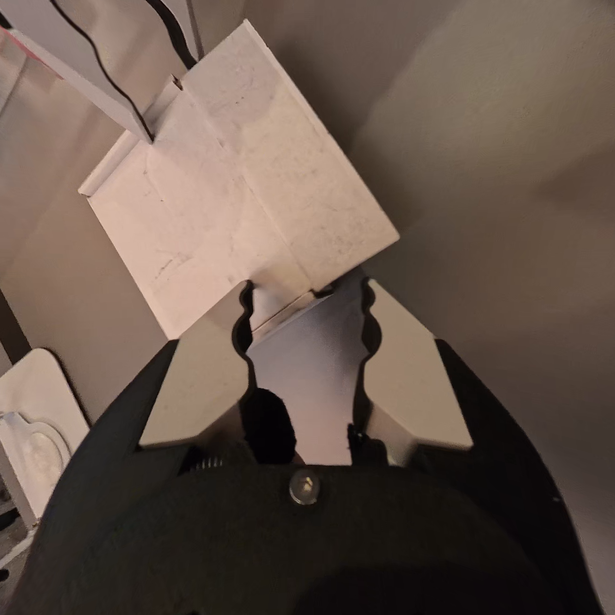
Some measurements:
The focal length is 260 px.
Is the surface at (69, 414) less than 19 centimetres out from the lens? No
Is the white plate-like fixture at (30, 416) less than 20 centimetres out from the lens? No
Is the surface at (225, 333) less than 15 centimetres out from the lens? Yes
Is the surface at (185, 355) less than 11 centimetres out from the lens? Yes
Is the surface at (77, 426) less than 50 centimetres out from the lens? Yes
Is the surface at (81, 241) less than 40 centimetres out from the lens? Yes
